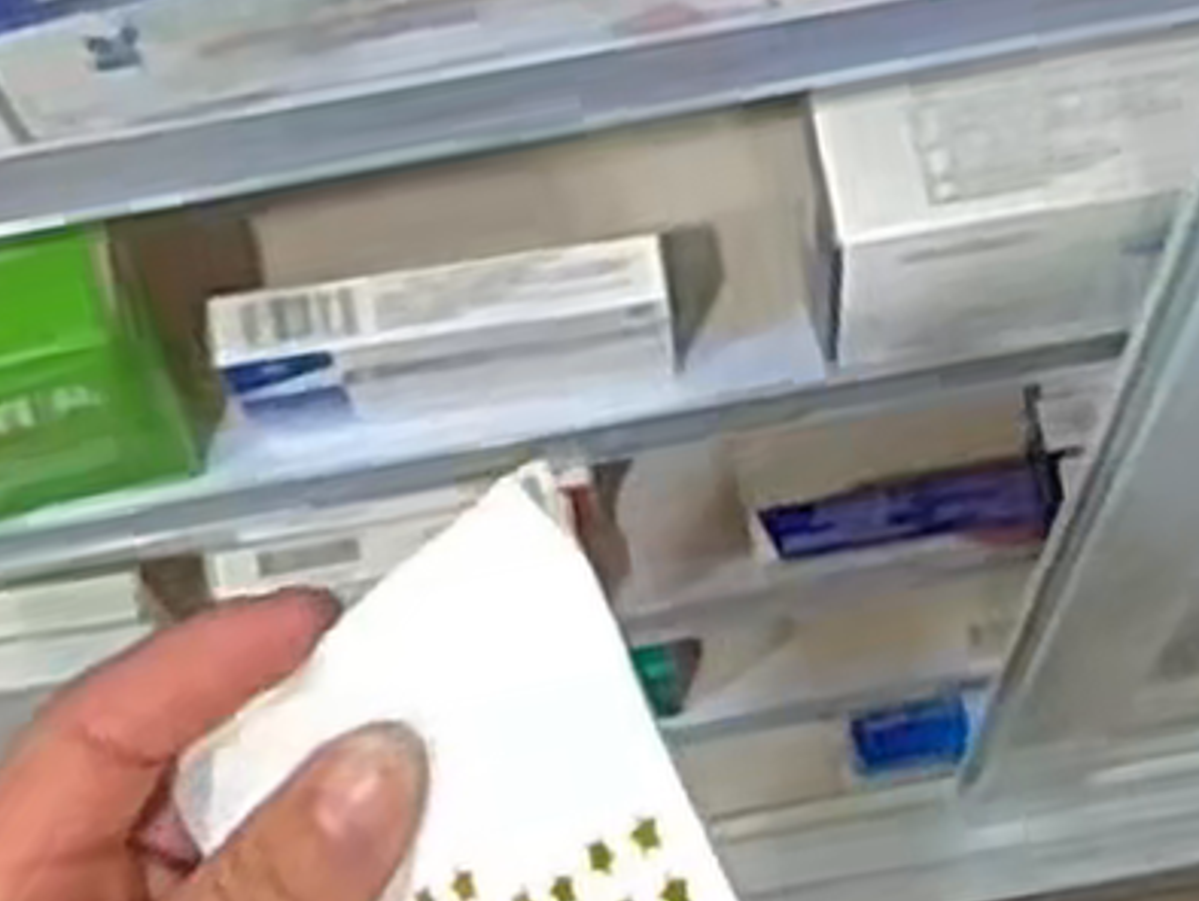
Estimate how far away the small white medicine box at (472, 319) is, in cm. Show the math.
Edge pixels: (211, 365), (679, 298)
True size ≈ 13.4 cm
Size in pixels = sqrt((679 - 211)^2 + (365 - 298)^2) = 473 px
Focal length ≈ 2440 px
Depth = focal length * true size / size in pixels = 2440 * 13.4 / 473 = 69.1 cm
